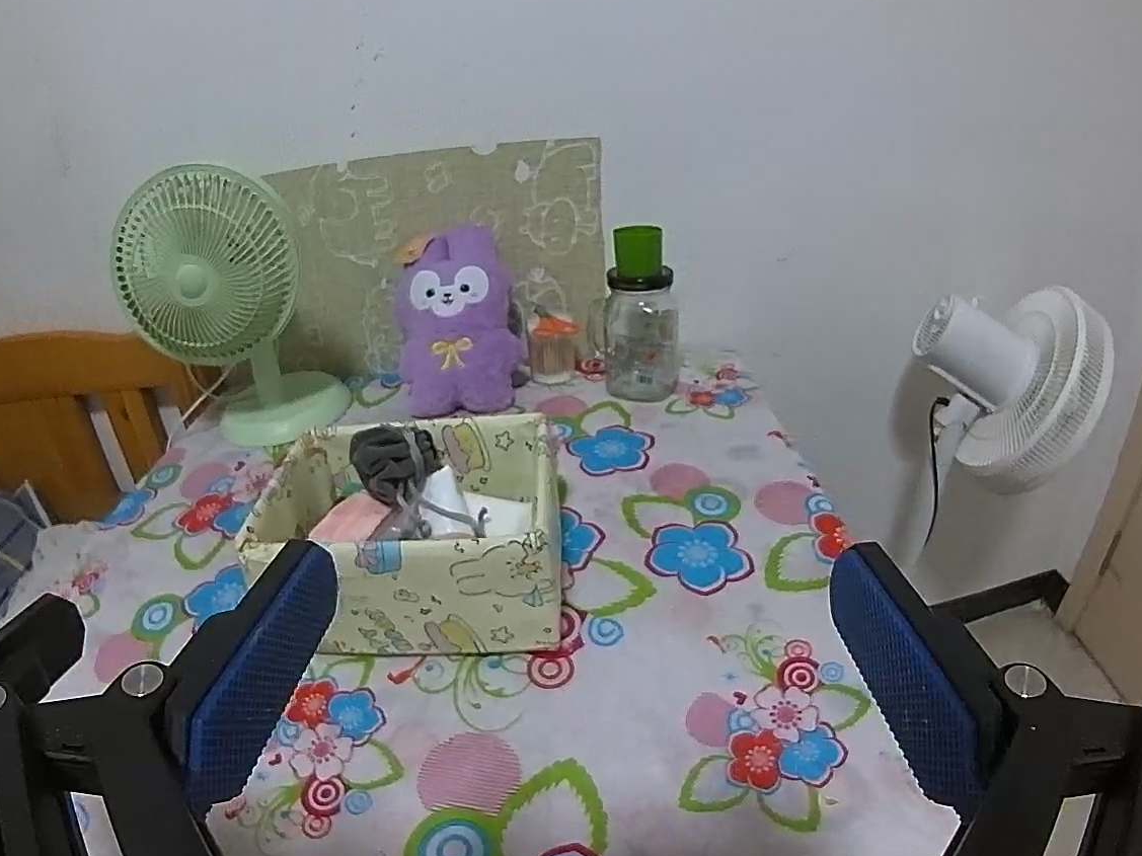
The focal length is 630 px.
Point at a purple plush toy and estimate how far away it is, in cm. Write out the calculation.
Position in the image: (460, 352)
Edge pixels: (398, 325), (508, 315)
Span in the image = sqrt((508 - 398)^2 + (325 - 315)^2) = 110 px
Real span: about 12.6 cm
Depth = focal length * real span / span in the image = 630 * 12.6 / 110 = 72.2 cm
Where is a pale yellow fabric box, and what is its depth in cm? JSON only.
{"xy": [437, 595], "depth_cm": 34.0}
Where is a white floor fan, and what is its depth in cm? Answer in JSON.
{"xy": [1034, 370], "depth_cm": 63.2}
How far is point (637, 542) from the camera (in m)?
0.47
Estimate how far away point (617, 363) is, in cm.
68.9
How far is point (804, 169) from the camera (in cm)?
73.8
